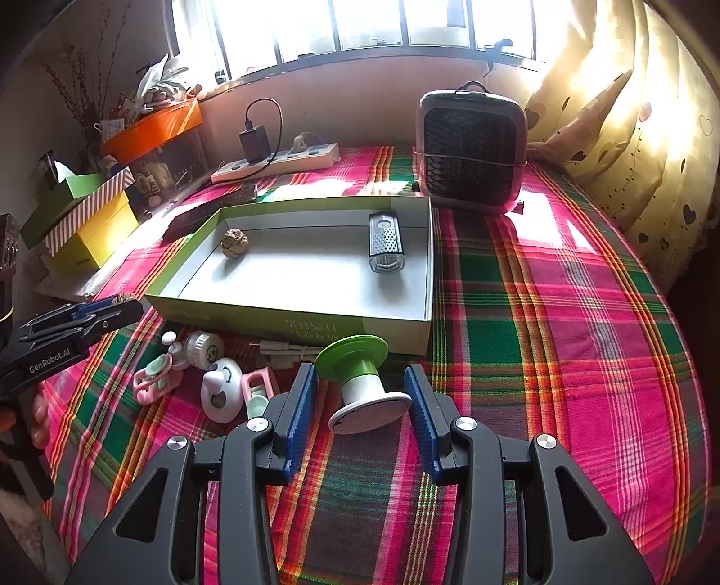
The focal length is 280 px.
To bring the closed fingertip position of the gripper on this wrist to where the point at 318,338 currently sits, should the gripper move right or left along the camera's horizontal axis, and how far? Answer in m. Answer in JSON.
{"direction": "left", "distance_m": 0.026}

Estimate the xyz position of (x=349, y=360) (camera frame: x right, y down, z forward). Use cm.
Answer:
(-0.3, 2.4, 11.0)

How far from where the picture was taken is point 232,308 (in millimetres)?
172

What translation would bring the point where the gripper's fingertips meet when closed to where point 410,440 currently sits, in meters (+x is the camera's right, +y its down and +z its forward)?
(0.027, 0.039, 0.006)

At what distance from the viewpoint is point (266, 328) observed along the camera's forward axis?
18.1cm

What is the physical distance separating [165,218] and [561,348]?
60.2 centimetres

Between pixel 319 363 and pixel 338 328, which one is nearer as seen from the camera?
pixel 319 363

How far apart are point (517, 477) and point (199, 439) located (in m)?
0.18

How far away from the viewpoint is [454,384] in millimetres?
154

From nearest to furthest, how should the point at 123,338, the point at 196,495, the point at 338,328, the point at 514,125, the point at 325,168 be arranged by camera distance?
1. the point at 196,495
2. the point at 338,328
3. the point at 514,125
4. the point at 123,338
5. the point at 325,168

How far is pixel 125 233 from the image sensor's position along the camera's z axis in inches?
15.97

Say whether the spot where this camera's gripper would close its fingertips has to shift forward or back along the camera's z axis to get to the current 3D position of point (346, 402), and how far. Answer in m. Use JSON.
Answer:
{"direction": "back", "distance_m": 0.028}

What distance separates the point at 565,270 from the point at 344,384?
23.0 cm

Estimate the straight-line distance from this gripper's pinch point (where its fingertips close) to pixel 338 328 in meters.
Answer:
0.04

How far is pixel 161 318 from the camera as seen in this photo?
0.745 feet

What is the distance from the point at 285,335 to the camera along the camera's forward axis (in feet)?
0.59

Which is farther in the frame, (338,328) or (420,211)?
(420,211)

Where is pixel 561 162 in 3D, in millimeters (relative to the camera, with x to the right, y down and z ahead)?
(388, -266, 370)

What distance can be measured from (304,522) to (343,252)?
0.21m

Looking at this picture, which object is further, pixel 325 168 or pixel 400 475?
pixel 325 168

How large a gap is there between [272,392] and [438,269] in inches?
6.25

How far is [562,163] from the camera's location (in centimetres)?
37.1

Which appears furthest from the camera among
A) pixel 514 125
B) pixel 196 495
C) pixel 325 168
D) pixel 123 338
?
pixel 325 168

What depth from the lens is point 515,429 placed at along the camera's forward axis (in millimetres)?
127

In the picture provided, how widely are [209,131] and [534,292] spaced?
772mm

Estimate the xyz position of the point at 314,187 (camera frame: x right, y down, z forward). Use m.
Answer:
(-0.062, -0.162, 0.367)

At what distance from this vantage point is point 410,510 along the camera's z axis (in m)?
0.11
